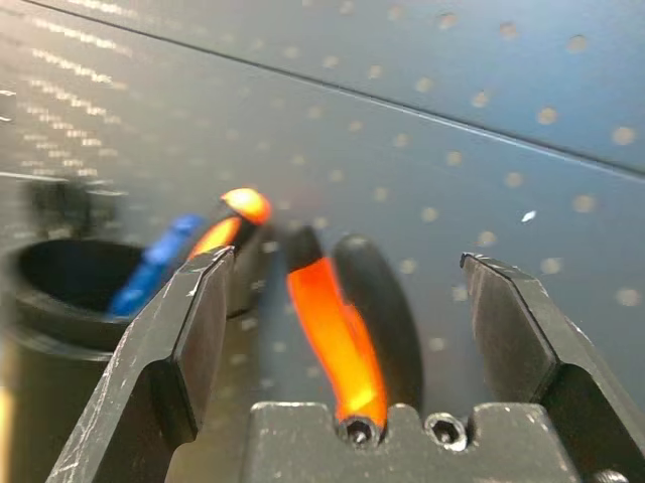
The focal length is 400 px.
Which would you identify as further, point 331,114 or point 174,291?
point 331,114

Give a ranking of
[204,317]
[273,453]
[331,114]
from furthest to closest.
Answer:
[331,114] → [204,317] → [273,453]

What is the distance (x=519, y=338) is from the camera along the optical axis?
9.0 cm

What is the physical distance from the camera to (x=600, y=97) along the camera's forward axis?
135 mm

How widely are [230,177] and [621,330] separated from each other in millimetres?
194

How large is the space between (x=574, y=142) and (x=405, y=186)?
64mm

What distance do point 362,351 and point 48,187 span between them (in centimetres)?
24.3

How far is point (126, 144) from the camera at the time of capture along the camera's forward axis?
285 mm

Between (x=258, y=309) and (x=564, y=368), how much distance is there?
0.170 meters

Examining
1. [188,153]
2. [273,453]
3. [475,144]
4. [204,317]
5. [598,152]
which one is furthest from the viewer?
[188,153]

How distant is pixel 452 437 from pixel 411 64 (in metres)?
0.154

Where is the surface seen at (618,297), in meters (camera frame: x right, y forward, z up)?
(0.105, 0.135, -0.019)

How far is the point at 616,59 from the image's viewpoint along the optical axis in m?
0.132

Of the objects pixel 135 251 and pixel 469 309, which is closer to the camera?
pixel 469 309

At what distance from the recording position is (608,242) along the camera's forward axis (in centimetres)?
13.5

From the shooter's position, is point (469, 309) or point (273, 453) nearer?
point (273, 453)

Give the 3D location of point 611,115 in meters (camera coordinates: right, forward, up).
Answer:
(0.101, 0.133, 0.043)

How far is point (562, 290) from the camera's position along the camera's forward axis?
144mm

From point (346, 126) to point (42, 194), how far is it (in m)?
0.218

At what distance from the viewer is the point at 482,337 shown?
10.9 centimetres

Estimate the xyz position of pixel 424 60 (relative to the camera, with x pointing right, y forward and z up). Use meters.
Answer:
(0.047, 0.167, 0.076)

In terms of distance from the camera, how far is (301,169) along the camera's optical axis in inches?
7.98

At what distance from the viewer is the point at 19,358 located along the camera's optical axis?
6.07 inches
